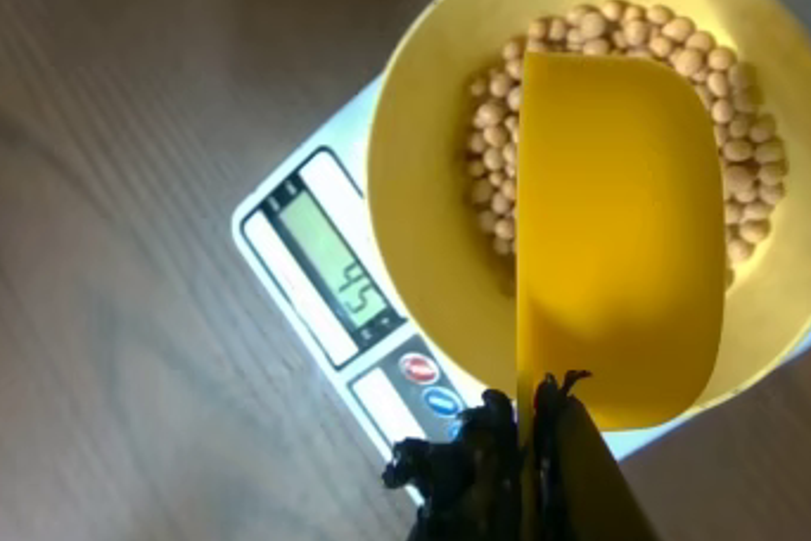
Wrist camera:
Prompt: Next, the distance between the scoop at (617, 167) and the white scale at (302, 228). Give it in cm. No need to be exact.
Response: About 19 centimeters

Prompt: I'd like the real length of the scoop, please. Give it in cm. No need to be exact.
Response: About 6 centimeters

